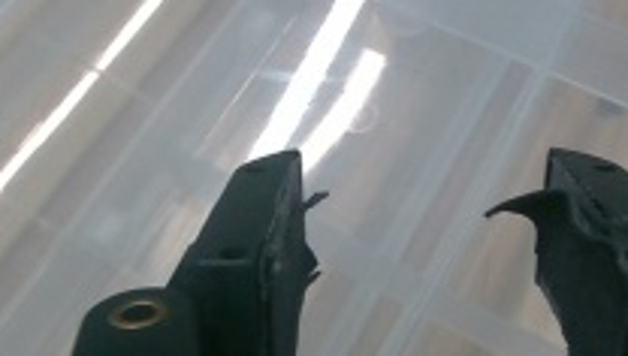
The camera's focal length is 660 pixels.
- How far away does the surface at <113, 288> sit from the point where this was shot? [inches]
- 12.0 inches
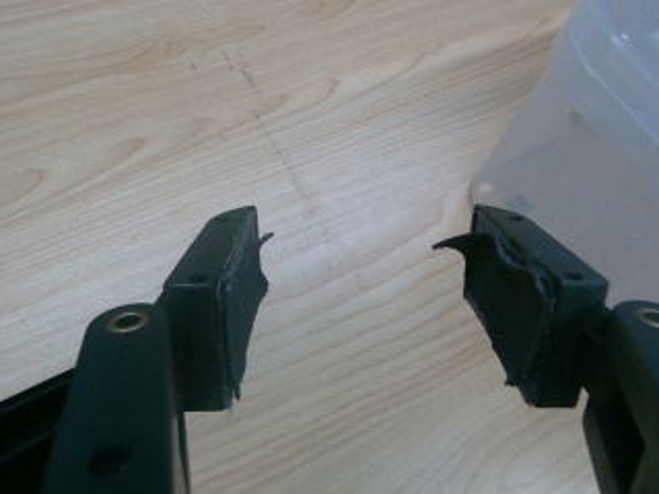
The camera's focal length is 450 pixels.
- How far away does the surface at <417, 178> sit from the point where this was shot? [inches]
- 9.7 inches
